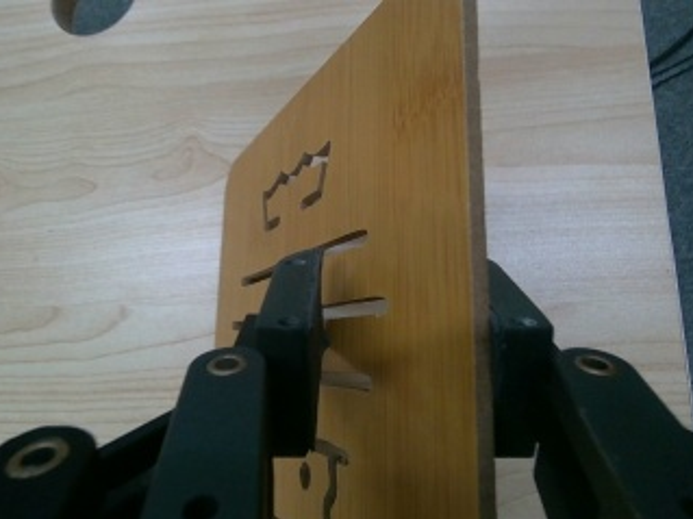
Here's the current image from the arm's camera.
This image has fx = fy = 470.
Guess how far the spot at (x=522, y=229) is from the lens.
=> Maybe 178 millimeters.
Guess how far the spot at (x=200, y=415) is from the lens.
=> Maybe 60 millimeters.
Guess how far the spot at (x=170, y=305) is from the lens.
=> Maybe 198 millimeters.
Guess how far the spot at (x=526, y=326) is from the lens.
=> Maybe 71 millimeters.
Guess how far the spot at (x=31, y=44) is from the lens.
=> Maybe 239 millimeters.
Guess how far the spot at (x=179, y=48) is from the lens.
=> Maybe 222 millimeters.
